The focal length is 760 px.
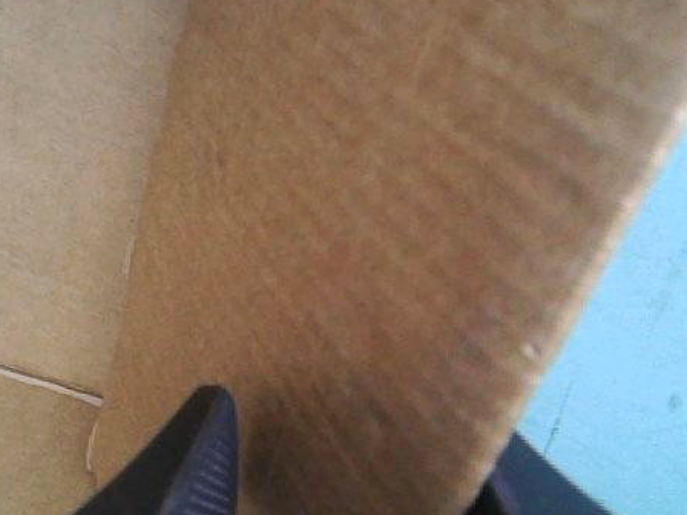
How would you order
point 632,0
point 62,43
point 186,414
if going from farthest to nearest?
point 62,43
point 186,414
point 632,0

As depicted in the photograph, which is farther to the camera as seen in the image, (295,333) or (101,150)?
(101,150)

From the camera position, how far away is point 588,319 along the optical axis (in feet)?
0.764

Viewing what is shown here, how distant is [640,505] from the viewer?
0.235 m

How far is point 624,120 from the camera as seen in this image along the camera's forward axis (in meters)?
0.075

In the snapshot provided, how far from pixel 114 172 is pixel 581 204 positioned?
0.561 feet

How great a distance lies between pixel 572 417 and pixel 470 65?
16.7 cm

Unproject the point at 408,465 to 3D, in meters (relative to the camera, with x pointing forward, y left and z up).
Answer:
(0.097, -0.008, -0.026)

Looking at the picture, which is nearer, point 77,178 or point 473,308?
point 473,308

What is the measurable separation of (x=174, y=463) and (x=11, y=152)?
0.518 feet

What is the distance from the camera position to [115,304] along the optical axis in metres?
0.221

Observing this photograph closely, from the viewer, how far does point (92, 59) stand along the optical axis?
22.0 cm

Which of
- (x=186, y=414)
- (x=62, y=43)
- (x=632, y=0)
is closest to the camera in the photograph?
(x=632, y=0)

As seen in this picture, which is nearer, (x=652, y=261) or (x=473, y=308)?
(x=473, y=308)

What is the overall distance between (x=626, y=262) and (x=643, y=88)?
170mm

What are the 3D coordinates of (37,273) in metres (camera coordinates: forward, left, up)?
(0.220, 0.089, -0.005)

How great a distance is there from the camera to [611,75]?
0.251 ft

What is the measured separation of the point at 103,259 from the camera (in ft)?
0.725

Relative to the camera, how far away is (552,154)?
0.267 feet

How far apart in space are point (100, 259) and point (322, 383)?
0.420ft

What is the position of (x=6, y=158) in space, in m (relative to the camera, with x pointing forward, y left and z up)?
(0.219, 0.098, 0.029)

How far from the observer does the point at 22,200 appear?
219mm
